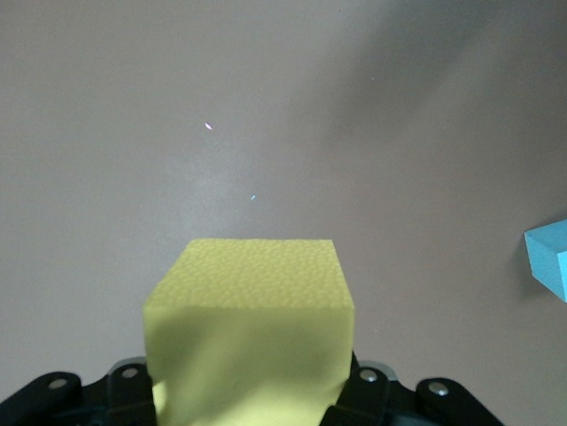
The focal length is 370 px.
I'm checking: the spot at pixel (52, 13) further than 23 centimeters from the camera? yes
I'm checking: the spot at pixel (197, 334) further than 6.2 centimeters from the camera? yes
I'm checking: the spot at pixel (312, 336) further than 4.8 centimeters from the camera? yes
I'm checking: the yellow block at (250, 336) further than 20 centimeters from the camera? no
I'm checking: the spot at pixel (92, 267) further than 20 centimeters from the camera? yes
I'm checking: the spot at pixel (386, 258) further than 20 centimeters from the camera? yes
